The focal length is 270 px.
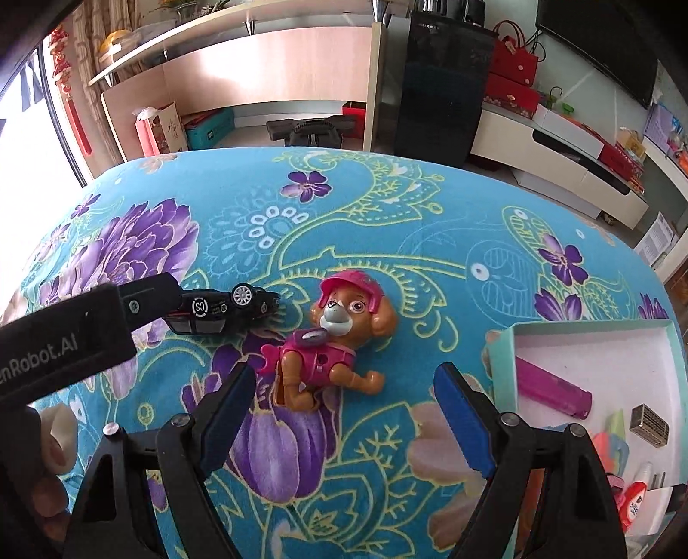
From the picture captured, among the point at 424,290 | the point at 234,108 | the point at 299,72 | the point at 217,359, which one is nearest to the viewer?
the point at 217,359

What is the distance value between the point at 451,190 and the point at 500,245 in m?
0.071

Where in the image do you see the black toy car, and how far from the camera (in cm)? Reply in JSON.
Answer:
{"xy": [224, 309], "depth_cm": 12.6}

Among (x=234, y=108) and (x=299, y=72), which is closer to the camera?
(x=299, y=72)

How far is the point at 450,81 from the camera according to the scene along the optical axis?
68.9 centimetres

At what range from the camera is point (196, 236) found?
0.189 m

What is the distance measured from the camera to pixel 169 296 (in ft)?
0.334

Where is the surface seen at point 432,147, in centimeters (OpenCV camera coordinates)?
(38.1, -63.3, 95.1)

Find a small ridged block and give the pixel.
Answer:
(649, 425)

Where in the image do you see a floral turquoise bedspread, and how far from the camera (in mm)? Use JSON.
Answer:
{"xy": [387, 206], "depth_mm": 201}

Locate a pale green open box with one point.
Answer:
[602, 329]

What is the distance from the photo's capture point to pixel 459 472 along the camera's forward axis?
105 mm

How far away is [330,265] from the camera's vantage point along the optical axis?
17.2cm

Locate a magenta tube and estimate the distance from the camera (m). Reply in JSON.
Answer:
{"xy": [554, 389], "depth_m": 0.115}

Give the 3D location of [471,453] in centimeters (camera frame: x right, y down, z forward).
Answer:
(4.2, 5.2, 6.8)

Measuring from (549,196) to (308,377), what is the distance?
1536 mm

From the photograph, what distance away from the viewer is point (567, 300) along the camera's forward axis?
159 millimetres

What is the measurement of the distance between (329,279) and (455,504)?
0.138m

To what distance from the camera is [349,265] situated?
0.173m

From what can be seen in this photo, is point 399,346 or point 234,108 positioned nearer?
point 399,346

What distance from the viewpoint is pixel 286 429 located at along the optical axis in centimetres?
12.2

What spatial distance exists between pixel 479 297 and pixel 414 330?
0.178 feet
